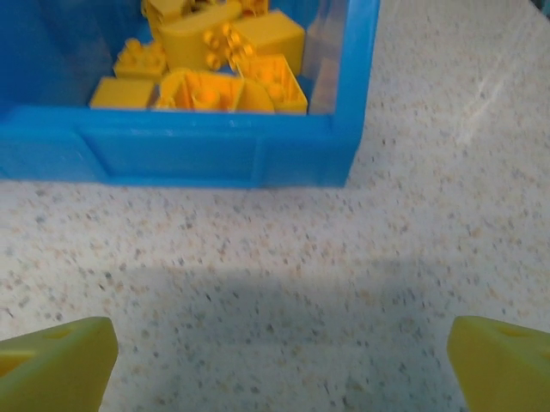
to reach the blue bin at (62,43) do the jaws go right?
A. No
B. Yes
A. No
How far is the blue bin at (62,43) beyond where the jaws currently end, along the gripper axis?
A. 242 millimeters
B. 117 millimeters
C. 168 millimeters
B. 117 millimeters
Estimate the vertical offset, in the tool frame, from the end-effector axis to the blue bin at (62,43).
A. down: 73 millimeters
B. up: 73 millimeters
B. up: 73 millimeters
